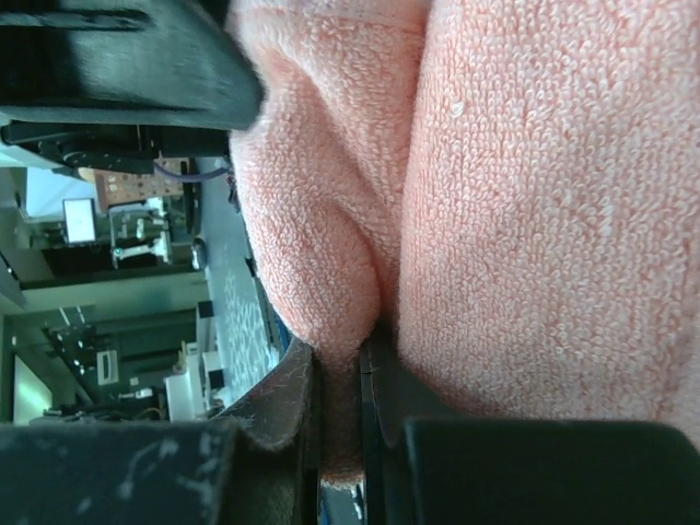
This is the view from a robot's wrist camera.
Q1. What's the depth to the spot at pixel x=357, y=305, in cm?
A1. Maybe 12.4 cm.

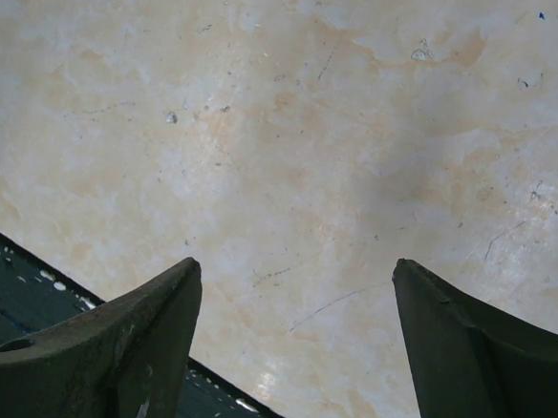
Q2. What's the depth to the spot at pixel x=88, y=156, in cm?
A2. Maybe 33.1 cm.

